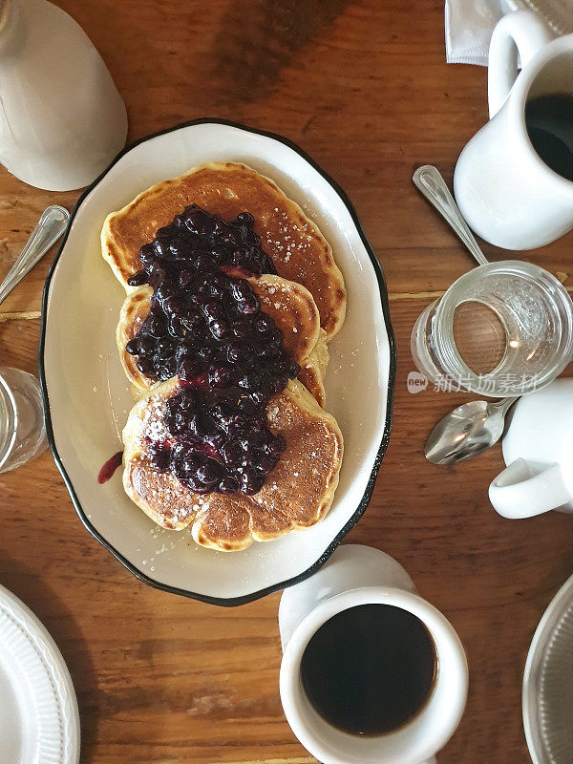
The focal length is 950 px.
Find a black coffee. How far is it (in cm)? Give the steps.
Pixel: (370, 668)
Edges: (312, 704), (428, 633)
Apparent span = √((428 - 312)² + (704 - 633)²) = 136 px
Physical span ≈ 7.6 cm
Depth = focal length · physical span / apparent span = 950 · 7.6 / 136 = 53.1 cm
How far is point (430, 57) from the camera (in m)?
0.581
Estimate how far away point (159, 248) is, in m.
0.530
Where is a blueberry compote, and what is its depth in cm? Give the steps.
Pixel: (212, 350)
Edges: (192, 204), (226, 491)
Apparent span = √((226 - 192)² + (491 - 204)²) = 289 px
Physical span ≈ 15.8 cm
Depth = focal length · physical span / apparent span = 950 · 15.8 / 289 = 51.9 cm
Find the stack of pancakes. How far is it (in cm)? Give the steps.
Pixel: (305, 343)
Edges: (224, 162), (250, 541)
Apparent span = √((250 - 224)² + (541 - 162)²) = 380 px
Physical span ≈ 21.7 cm
Depth = focal length · physical span / apparent span = 950 · 21.7 / 380 = 54.2 cm
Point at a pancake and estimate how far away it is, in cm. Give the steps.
Pixel: (227, 202)
Edges: (130, 202), (332, 258)
Apparent span = √((332 - 130)² + (258 - 202)²) = 210 px
Physical span ≈ 12.1 cm
Depth = focal length · physical span / apparent span = 950 · 12.1 / 210 = 54.7 cm
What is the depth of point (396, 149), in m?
0.581
